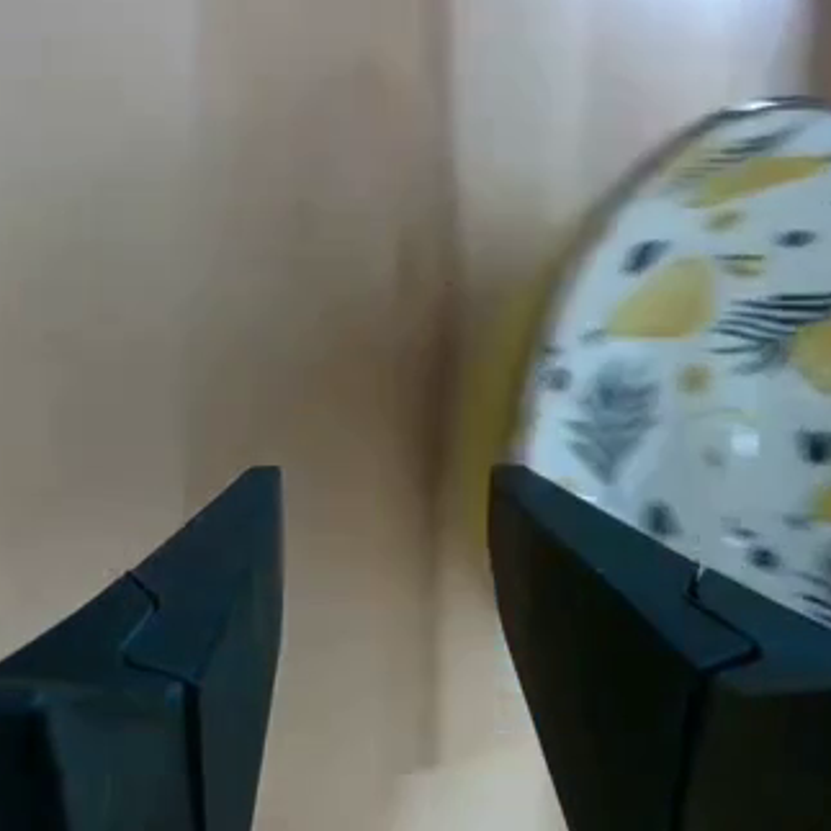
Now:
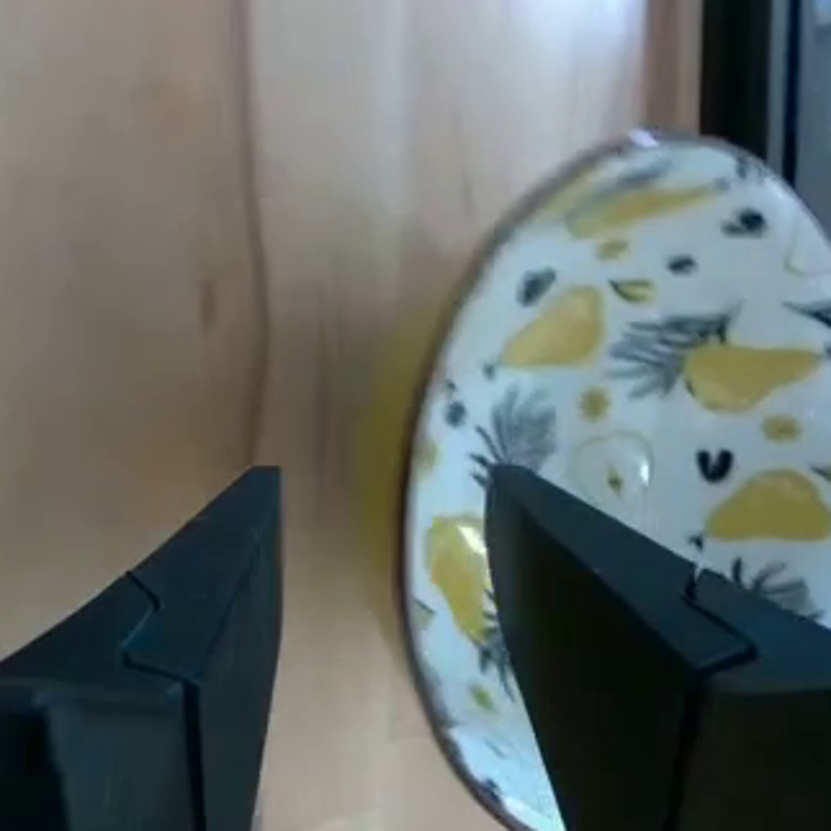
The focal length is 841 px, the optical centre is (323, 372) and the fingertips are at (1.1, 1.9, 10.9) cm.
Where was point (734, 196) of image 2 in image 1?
out of view
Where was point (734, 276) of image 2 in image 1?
out of view
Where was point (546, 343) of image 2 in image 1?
[650, 314]
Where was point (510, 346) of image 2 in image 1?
[614, 315]
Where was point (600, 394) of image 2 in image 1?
[704, 369]
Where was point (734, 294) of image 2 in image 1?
out of view
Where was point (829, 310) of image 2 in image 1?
out of view
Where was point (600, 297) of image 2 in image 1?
[708, 269]
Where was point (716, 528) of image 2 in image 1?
[817, 510]
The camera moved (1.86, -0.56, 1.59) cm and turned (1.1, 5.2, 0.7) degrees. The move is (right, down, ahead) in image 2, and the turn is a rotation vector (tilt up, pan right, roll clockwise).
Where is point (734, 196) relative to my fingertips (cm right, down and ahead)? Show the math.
Match in image 1: out of view, so can't triangulate
Estimated depth ≈ 14.2 cm
Right of the camera = (x − centre x) × depth / focal length = (734 − 323) × 14.2 / 841 = 6.9 cm
Down from the camera = (y − centre y) × depth / focal length = (196 − 372) × 14.2 / 841 = -3.0 cm
Offset = (right, down, depth) − fingertips = (6.9, -3.0, 14.2) − (1.1, 1.9, 10.9) = (5.8, -4.9, 3.3) cm
Would the fingertips close on that exact spot? no
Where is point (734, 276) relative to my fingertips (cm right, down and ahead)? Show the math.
Match in image 1: out of view, so can't triangulate
Estimated depth ≈ 15.7 cm
Right of the camera = (x − centre x) × depth / focal length = (734 − 323) × 15.7 / 841 = 7.7 cm
Down from the camera = (y − centre y) × depth / focal length = (276 − 372) × 15.7 / 841 = -1.8 cm
Offset = (right, down, depth) − fingertips = (7.7, -1.8, 15.7) − (1.1, 1.9, 10.9) = (6.6, -3.7, 4.8) cm
Would the fingertips close on that exact spot? no
